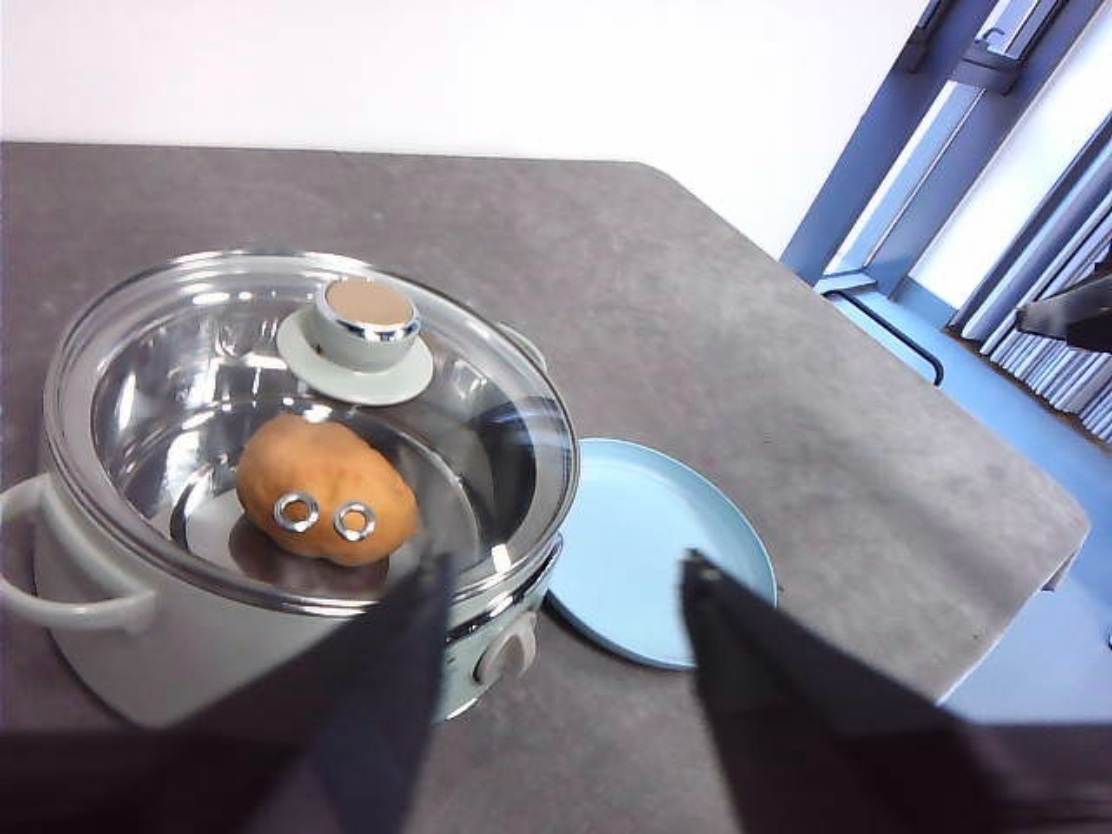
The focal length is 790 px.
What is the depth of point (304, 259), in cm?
44.2
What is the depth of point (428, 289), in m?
0.464
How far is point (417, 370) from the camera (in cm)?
35.7
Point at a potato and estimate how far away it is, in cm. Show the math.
Position in the image: (327, 492)
Edges: (251, 438), (396, 550)
Apparent span = √((396 - 251)² + (550 - 438)²) = 183 px
Actual span ≈ 9.2 cm
Distance = focal length × actual span / apparent span = 790 × 9.2 / 183 = 39.7 cm
